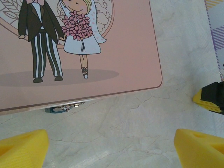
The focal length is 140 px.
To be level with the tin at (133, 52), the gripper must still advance 8.8 cm.
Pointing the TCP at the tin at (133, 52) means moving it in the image up.
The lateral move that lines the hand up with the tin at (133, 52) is 2.6 cm to the right.
